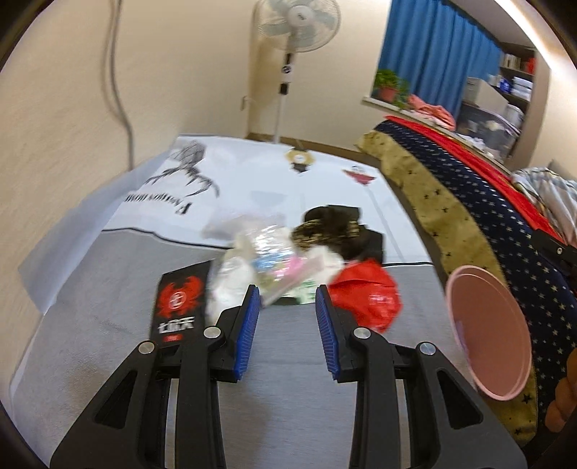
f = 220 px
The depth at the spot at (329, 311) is 9.4 cm.
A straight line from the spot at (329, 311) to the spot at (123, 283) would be 20.6 cm long.
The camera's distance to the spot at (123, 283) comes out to 17.8 cm.
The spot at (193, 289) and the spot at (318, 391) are 13.0 cm apart.
